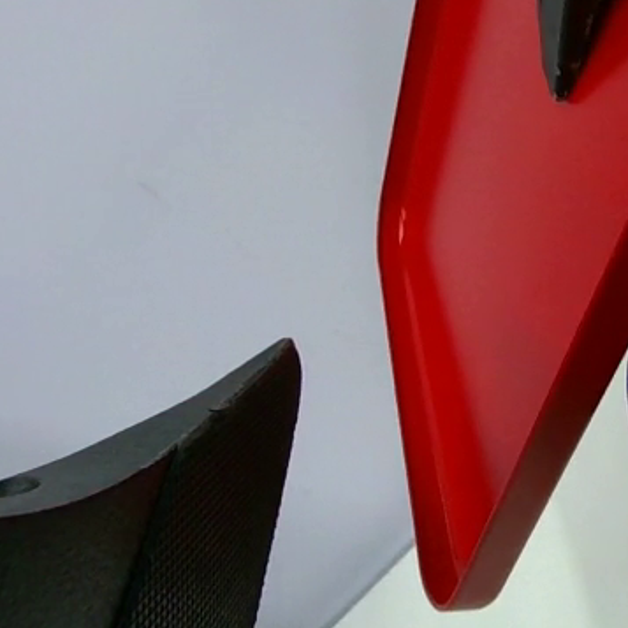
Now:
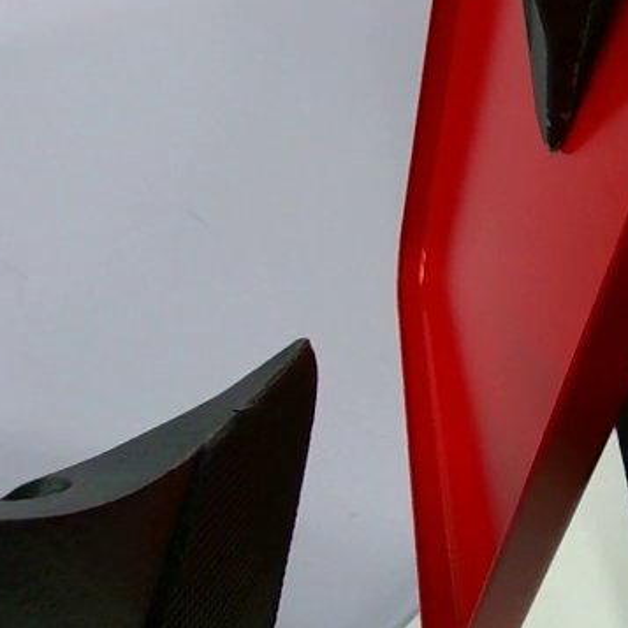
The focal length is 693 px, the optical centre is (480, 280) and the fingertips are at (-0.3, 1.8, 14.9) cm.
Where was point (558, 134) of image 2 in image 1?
[566, 84]
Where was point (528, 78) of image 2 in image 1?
[534, 26]
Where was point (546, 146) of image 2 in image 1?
[552, 96]
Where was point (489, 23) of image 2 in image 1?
out of view
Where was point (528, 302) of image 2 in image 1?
[526, 261]
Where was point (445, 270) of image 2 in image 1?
[428, 229]
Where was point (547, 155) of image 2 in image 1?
[553, 104]
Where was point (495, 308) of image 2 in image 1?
[486, 270]
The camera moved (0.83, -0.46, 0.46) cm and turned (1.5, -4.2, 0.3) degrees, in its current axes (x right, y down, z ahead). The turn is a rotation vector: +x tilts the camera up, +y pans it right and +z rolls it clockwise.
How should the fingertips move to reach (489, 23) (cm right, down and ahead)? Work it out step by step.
Same point in image 1: out of view, so can't triangulate
Estimated depth: about 21.7 cm
Right of the camera = (x - centre x) * depth / focal length = (489 - 480) * 21.7 / 693 = 0.3 cm
Down from the camera = (y - centre y) * depth / focal length = (23 - 280) * 21.7 / 693 = -8.0 cm
From the fingertips = (right, down, depth) - fingertips = (0.3, -8.0, 21.7) - (-0.3, 1.8, 14.9) = (0.6, -9.8, 6.8) cm
If I closed now, would that point be between the fingertips? no
